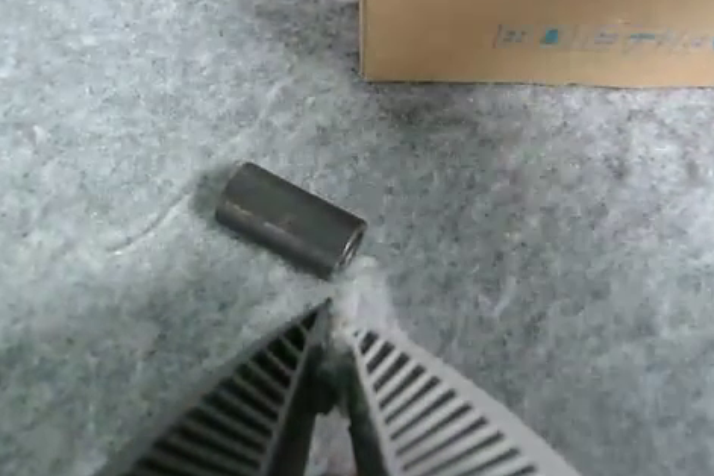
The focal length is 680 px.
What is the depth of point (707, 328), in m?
0.17
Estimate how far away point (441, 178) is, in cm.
18.1
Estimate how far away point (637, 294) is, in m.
0.17
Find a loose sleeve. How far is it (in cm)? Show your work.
Position in the image: (293, 220)
Opposite edges: (223, 188), (352, 254)
Size in pixels = √((352 - 223)² + (254 - 188)²) = 145 px
Actual size ≈ 3.5 cm
Distance = focal length · actual size / size in pixels = 680 · 3.5 / 145 = 16.4 cm
